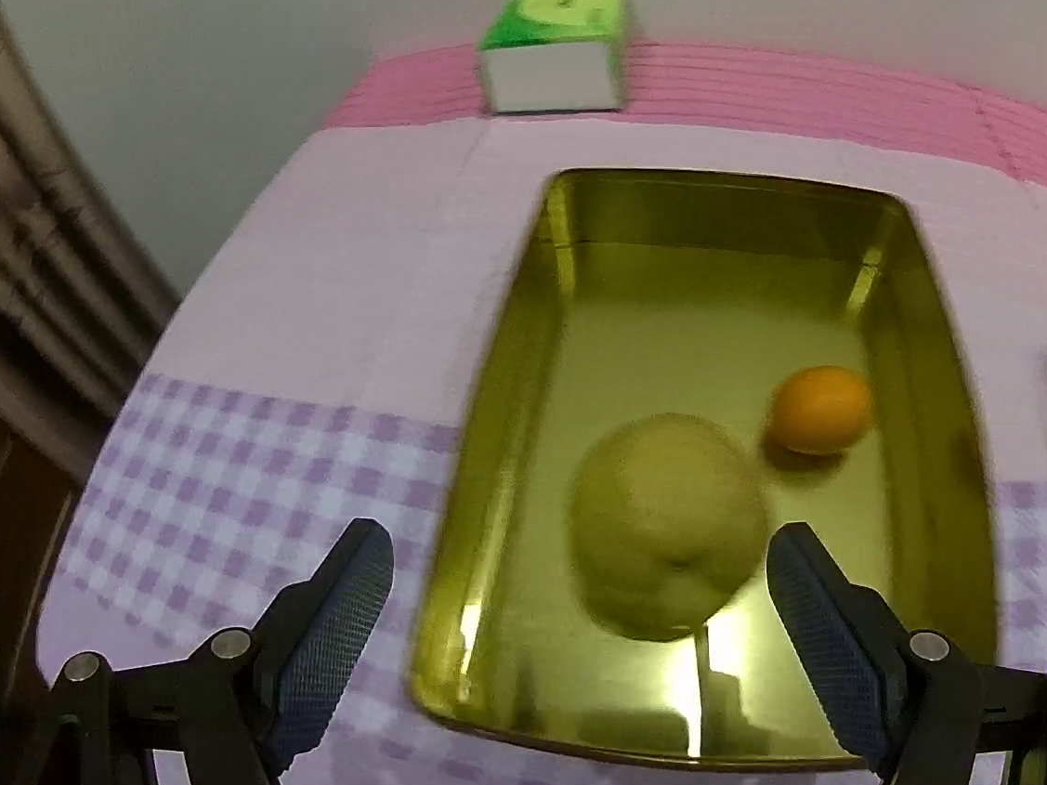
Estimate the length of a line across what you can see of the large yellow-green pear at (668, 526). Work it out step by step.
True size ~ 5.8 cm
Edges: (567, 532), (769, 522)
Apparent size = sqrt((769 - 567)**2 + (532 - 522)**2) = 202 px
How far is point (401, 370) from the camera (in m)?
0.252
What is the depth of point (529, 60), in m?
0.339
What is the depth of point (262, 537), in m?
0.209
